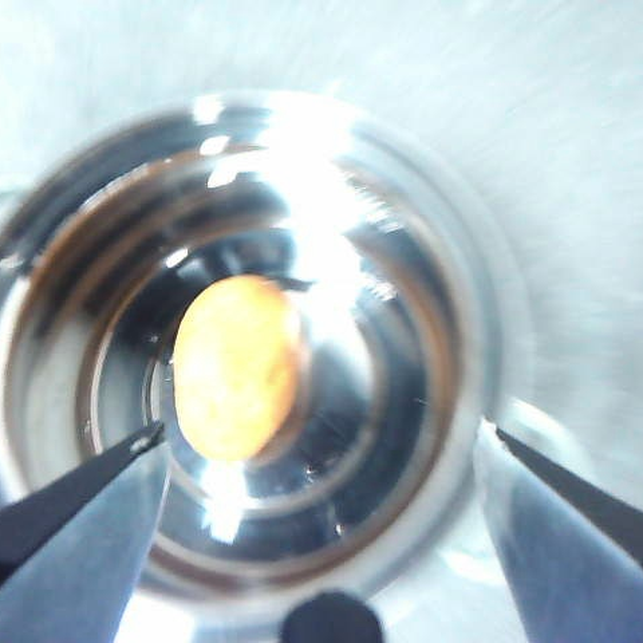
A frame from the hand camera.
<question>From the image, estimate how long the potato near column 239, row 366 really is. (Unit: cm)</question>
<answer>8.6cm</answer>
<question>Estimate depth: the potato near column 239, row 366. (Unit: cm)</question>
<answer>26.6cm</answer>
<question>Before I do anything, I need to know how wide the potato near column 239, row 366 is. (Unit: cm)</question>
<answer>5.9cm</answer>
